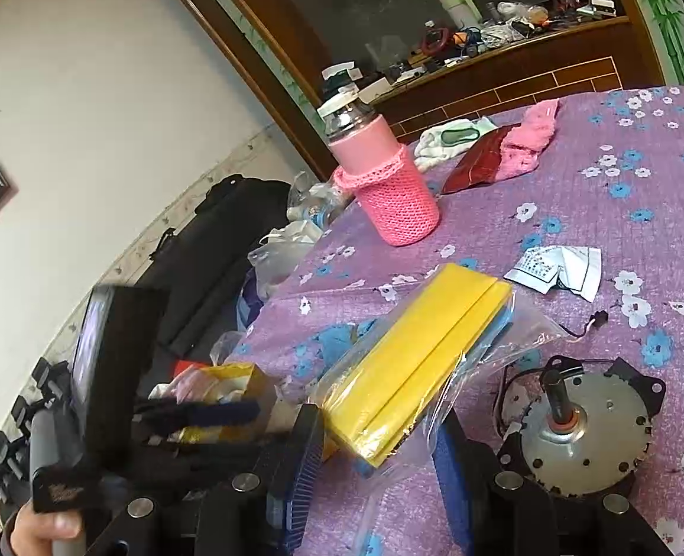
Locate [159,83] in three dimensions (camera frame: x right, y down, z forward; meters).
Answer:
(-0.932, -1.003, 1.499)

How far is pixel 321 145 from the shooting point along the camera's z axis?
1.91 metres

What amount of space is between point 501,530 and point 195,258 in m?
1.52

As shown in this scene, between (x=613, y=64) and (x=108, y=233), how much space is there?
2.02 meters

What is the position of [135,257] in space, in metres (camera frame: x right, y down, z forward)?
(-0.914, -0.112, 1.433)

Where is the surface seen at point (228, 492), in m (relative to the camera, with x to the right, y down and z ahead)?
(-0.027, 0.047, 0.069)

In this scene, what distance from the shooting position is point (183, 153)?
1.60 metres

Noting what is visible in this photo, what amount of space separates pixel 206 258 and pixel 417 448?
4.867ft

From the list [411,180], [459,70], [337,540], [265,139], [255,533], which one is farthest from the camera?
[265,139]

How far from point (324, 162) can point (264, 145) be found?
342mm

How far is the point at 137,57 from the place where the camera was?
4.595 feet

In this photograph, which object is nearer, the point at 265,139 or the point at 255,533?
the point at 255,533

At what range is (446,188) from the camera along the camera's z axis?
0.50 metres

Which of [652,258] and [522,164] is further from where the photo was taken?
[522,164]

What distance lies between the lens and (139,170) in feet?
4.80

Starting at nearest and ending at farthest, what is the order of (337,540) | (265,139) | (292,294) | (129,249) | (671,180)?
(337,540)
(671,180)
(292,294)
(129,249)
(265,139)

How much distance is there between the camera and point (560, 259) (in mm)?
263

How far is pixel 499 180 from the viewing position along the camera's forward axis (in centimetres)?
44.4

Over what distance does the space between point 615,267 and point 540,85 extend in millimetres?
1091

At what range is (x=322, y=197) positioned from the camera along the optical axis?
1451mm

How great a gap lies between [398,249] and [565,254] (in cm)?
22.1

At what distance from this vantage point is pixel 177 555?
0.06 meters

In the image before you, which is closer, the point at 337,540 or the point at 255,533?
the point at 255,533
